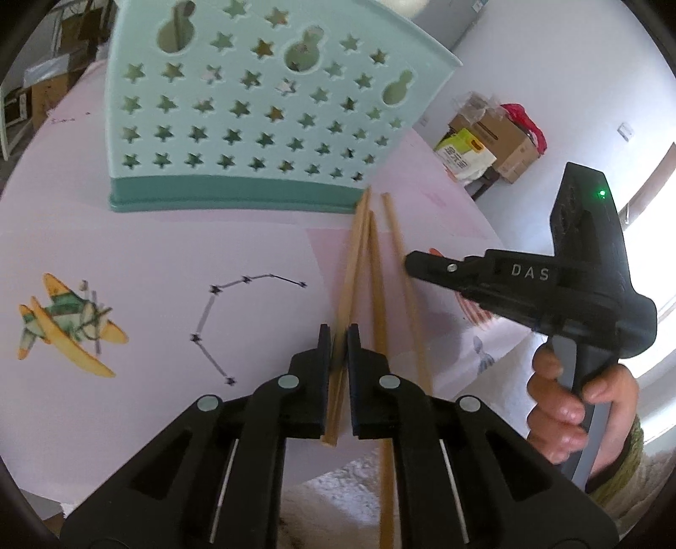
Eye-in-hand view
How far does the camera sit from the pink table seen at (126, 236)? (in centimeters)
10.8 centimeters from the camera.

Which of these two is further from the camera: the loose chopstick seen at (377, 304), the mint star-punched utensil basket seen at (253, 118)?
The loose chopstick.

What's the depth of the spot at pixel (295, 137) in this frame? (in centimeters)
12.8 centimeters from the camera.

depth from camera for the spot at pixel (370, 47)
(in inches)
I'd estimate 3.6 inches.

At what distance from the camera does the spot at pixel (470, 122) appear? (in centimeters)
Looks like 112.8 centimeters.

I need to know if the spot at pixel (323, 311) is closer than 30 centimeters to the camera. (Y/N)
Y

